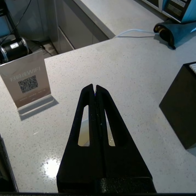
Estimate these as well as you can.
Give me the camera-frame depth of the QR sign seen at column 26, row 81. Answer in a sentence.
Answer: The scene depth at the QR sign seen at column 26, row 81 is 41.2 centimeters.
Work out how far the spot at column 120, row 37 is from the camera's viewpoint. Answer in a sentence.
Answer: The z-distance from the camera to the spot at column 120, row 37 is 70.3 centimeters.
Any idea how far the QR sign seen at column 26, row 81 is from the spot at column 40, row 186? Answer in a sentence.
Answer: Going straight from the QR sign seen at column 26, row 81 to the spot at column 40, row 186 covers 23.8 centimeters.
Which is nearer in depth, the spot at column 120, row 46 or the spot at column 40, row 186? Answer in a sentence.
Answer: Comparing how far the spot at column 120, row 46 and the spot at column 40, row 186 are from the camera, the nearer is the spot at column 40, row 186.
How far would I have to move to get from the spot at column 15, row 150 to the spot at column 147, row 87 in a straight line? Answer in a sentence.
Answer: The spot at column 15, row 150 and the spot at column 147, row 87 are 40.7 centimeters apart.
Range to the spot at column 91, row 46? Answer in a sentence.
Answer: The scene depth at the spot at column 91, row 46 is 65.6 centimeters.
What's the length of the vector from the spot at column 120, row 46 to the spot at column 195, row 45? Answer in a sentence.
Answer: In the real scene, the spot at column 120, row 46 and the spot at column 195, row 45 are separated by 28.8 centimeters, point to point.
